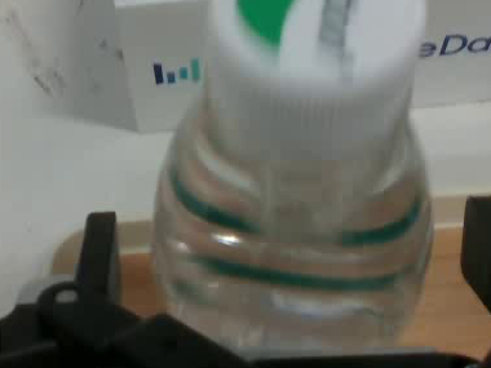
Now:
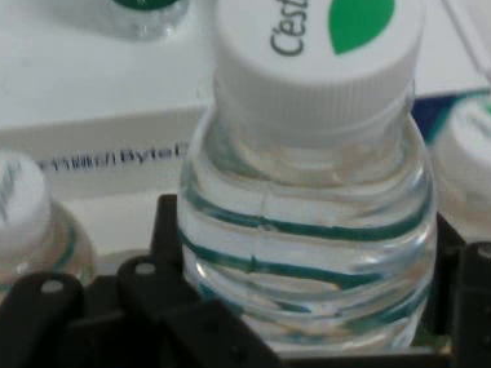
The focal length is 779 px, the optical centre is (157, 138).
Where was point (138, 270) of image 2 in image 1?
on the gripper
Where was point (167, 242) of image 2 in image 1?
on the gripper
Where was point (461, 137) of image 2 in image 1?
out of view
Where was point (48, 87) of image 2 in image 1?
out of view
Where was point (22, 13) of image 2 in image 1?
out of view
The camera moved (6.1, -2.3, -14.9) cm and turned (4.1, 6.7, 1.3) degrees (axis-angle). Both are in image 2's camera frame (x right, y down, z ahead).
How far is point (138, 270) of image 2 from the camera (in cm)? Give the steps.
Same point in image 1: it moves with the camera, so can't triangulate
Depth ≈ 14.9 cm
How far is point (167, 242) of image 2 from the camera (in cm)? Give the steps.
Same point in image 1: it moves with the camera, so can't triangulate
Depth ≈ 16.8 cm
